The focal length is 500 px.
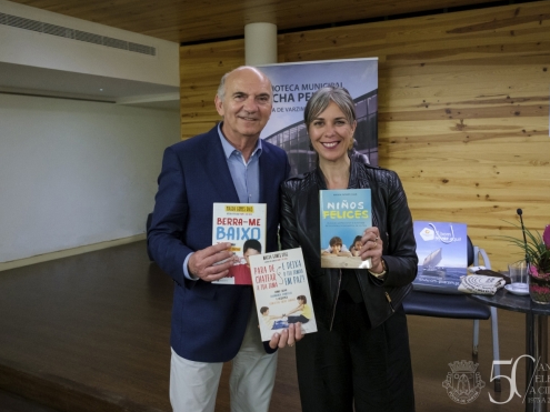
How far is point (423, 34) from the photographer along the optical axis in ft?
16.0

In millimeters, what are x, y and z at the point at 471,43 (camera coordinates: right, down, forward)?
(1837, -1516, 4694)

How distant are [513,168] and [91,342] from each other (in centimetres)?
389

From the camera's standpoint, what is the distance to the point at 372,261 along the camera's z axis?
140 centimetres

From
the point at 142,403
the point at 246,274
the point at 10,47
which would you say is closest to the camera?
the point at 246,274

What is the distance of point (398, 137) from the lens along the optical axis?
200 inches

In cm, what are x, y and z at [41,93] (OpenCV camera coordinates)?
(-291, -140, 620)

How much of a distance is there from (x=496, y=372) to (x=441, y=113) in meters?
2.77

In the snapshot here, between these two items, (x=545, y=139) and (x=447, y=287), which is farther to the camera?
(x=545, y=139)

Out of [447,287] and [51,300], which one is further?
[51,300]

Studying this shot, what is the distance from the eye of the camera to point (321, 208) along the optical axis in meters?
1.45

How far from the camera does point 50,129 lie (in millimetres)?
6418

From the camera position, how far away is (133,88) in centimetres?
623

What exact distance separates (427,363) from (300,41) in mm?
3713

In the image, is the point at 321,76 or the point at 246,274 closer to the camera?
the point at 246,274

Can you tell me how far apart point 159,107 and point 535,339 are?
6.77 meters

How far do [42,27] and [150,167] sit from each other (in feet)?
11.7

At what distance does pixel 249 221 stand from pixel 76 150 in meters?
6.01

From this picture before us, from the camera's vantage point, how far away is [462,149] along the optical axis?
190 inches

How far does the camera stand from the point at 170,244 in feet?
4.97

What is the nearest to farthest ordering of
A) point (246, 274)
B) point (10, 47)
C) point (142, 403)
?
1. point (246, 274)
2. point (142, 403)
3. point (10, 47)

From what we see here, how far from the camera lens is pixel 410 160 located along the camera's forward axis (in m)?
5.05

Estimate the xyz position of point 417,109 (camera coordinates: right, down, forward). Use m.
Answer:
(1.41, -0.96, 4.96)
